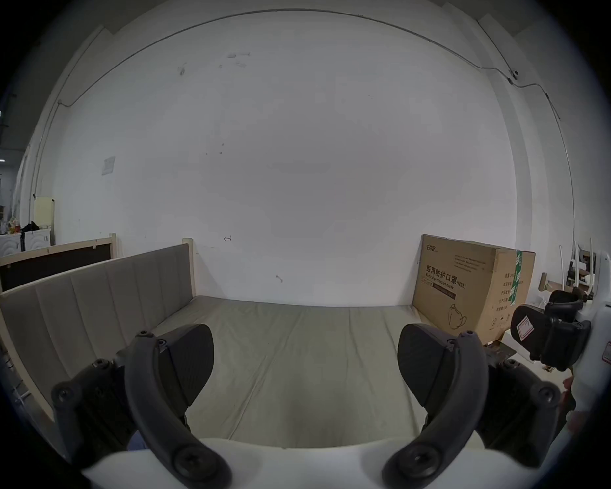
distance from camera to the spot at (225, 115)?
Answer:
Somewhere near 38.8 inches.
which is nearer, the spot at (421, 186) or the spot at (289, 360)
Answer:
The spot at (289, 360) is nearer the lens.
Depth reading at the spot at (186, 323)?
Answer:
30.1 inches.
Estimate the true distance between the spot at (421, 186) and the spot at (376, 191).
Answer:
It's about 13.6 inches.
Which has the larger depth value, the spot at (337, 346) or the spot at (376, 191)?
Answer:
The spot at (376, 191) is the more distant one.
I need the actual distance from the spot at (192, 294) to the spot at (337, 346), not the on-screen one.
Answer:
I get 37.7 inches.
